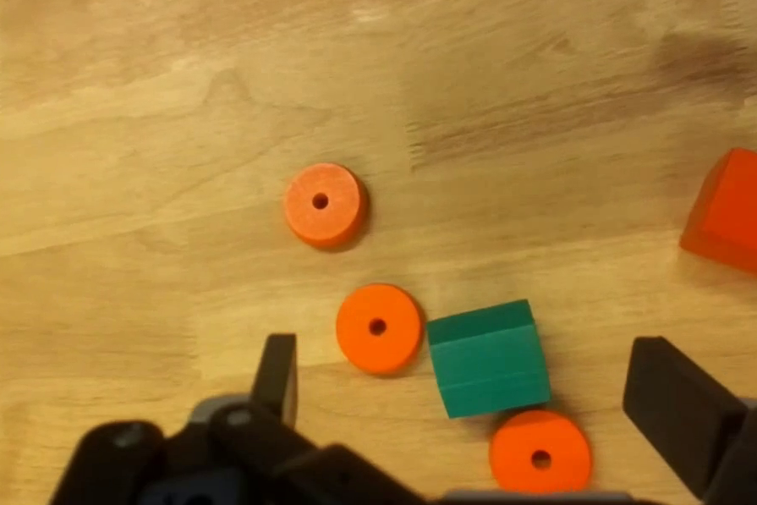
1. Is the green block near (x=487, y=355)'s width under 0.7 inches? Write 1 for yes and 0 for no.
0
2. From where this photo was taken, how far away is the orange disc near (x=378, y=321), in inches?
Estimated at 10.2 inches.
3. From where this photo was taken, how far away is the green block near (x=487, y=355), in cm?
21.6 centimeters or so.
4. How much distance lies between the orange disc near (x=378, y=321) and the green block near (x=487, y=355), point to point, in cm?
The distance is about 5.6 centimeters.
